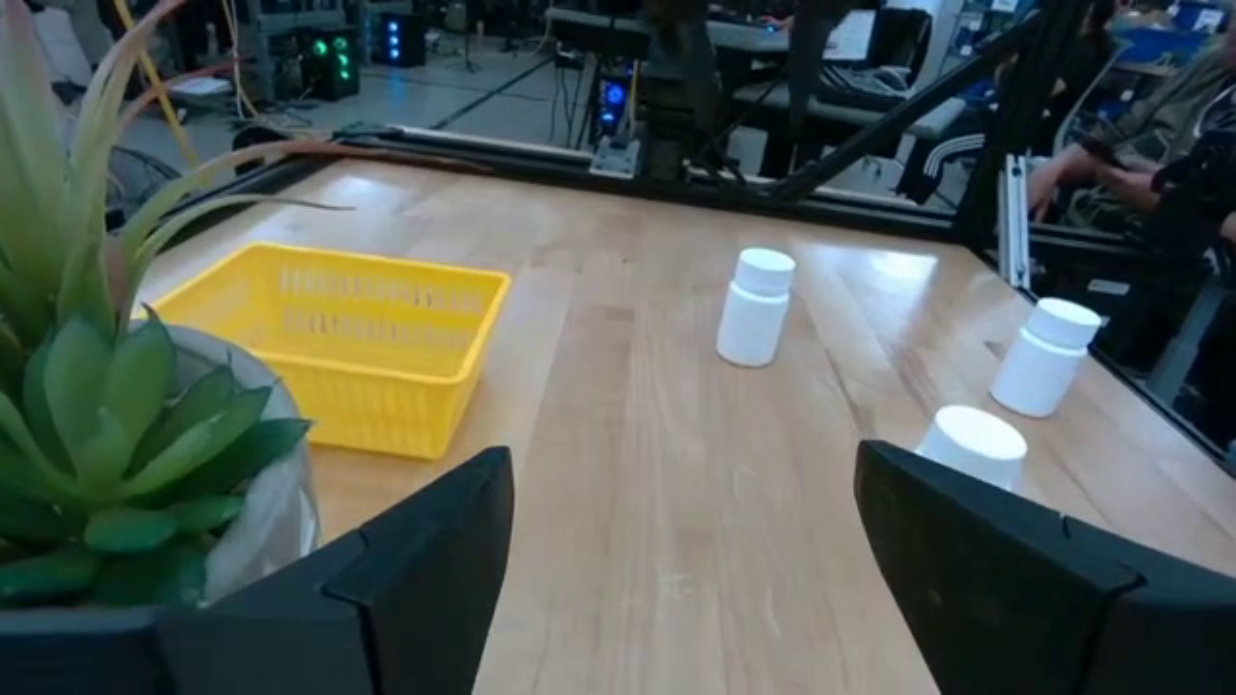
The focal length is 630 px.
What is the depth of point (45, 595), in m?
0.091
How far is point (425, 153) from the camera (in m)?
0.705
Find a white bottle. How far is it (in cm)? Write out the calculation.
Position in the image: (758, 300)
Edges: (742, 366), (769, 249)
Apparent size = sqrt((769 - 742)^2 + (366 - 249)^2) = 120 px
Physical size ≈ 7.7 cm
Depth = focal length * physical size / apparent size = 630 * 7.7 / 120 = 40.4 cm
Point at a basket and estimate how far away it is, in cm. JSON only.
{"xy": [367, 327], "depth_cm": 36.8}
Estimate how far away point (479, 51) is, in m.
3.725
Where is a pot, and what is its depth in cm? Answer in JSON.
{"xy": [273, 533], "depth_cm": 10.9}
